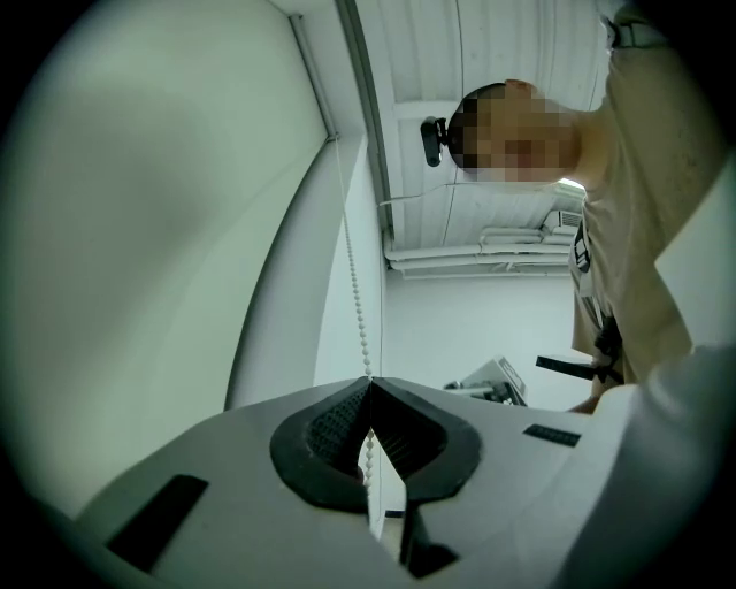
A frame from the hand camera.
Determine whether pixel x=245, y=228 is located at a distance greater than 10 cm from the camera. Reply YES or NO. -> YES.
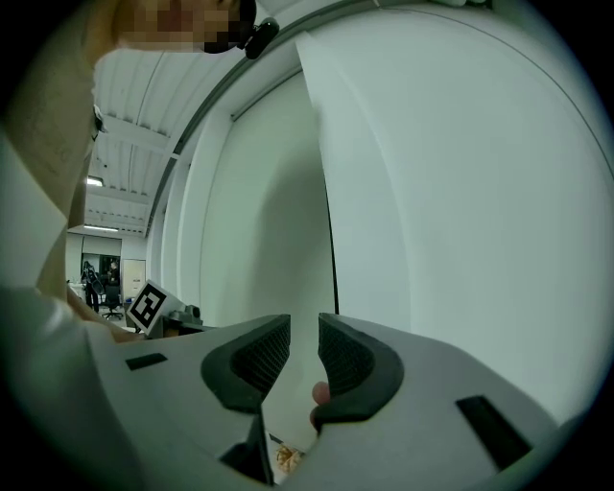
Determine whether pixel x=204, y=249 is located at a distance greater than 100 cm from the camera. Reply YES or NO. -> NO.
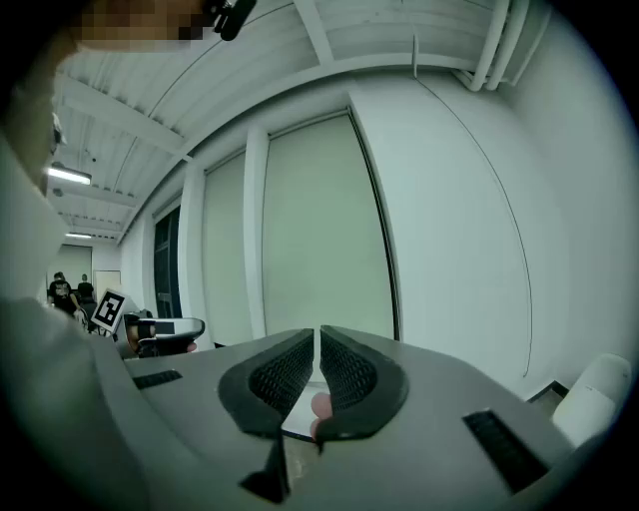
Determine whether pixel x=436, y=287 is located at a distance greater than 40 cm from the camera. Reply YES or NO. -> YES.
